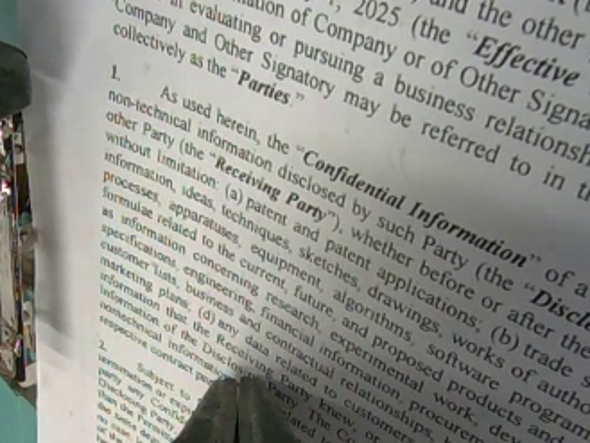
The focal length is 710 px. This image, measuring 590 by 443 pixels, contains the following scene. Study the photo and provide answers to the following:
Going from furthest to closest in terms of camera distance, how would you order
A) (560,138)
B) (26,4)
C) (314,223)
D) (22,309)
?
(22,309) → (26,4) → (314,223) → (560,138)

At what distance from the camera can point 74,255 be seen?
166mm

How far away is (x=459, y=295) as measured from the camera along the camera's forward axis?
112 millimetres

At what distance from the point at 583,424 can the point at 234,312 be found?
0.068 metres

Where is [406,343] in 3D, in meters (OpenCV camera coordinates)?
(0.019, 0.021, 0.121)

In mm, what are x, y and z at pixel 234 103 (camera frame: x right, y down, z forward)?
(-11, -20, 126)

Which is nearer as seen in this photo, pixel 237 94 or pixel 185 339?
pixel 237 94

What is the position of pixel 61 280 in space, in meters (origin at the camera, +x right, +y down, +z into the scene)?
(-0.059, 0.015, 0.174)

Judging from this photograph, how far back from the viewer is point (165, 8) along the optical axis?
128mm

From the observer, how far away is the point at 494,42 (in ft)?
0.321

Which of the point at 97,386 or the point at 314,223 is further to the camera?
the point at 97,386

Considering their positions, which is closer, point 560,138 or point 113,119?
point 560,138

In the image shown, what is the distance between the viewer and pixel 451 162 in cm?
10.6

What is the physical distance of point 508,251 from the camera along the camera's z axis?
0.105 metres

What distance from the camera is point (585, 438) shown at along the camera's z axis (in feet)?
0.351

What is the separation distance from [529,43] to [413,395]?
6.1 cm

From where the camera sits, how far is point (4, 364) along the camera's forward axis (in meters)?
0.187

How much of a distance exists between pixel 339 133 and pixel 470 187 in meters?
0.023

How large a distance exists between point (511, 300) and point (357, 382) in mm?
36

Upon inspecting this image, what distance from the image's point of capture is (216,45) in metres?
0.125

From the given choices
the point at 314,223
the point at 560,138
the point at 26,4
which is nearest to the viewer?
the point at 560,138

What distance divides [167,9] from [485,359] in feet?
0.266
